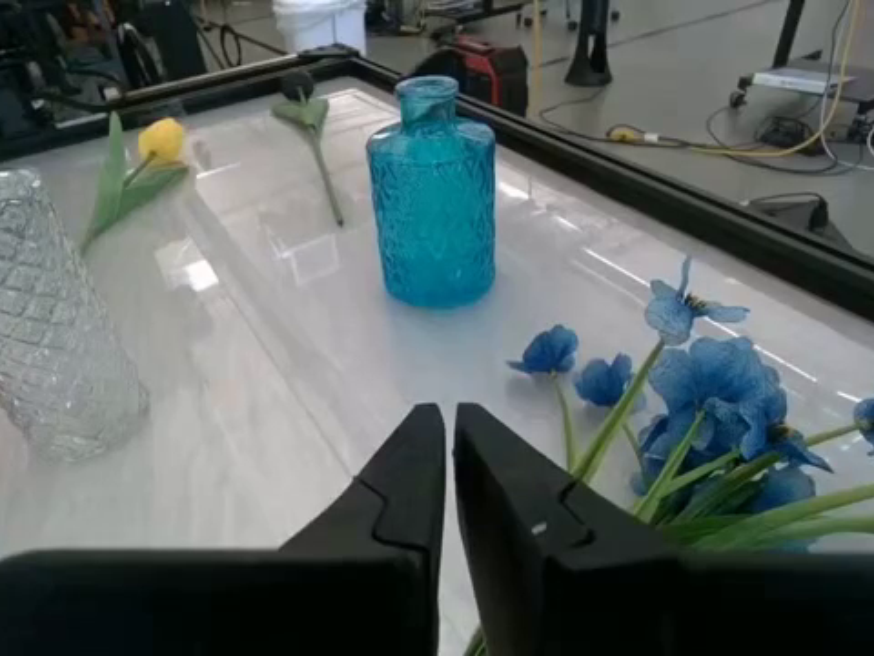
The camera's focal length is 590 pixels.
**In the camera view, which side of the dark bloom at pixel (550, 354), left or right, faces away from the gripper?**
right

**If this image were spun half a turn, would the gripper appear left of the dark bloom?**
no

